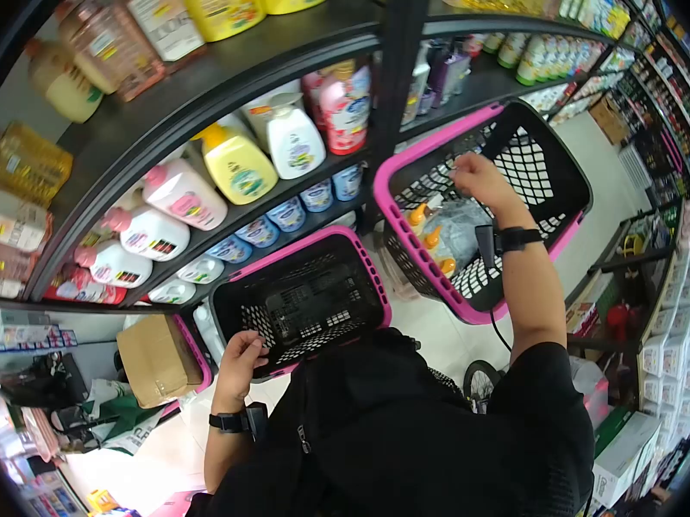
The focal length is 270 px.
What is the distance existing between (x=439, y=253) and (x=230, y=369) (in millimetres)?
742

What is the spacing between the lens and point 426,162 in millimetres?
589

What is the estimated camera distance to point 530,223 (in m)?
0.32

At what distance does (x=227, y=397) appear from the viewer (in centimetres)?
35.7

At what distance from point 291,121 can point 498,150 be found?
2.111 ft

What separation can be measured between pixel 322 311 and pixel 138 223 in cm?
97.6

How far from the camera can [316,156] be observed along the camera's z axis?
0.54 m

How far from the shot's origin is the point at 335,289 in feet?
4.19

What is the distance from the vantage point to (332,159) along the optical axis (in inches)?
22.82

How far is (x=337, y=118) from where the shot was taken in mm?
440

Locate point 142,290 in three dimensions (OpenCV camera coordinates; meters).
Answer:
(-0.536, 0.086, 0.549)

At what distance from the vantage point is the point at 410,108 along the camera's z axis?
53.6cm

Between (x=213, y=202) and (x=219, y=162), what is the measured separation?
135 mm

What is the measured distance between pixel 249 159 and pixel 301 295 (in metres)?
0.88

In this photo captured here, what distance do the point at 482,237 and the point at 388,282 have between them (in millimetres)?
916

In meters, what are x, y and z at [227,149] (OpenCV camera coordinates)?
(-0.197, -0.181, 0.384)

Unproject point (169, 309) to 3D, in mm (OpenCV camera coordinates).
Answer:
(-657, 195, 825)

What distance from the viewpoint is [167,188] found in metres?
0.36
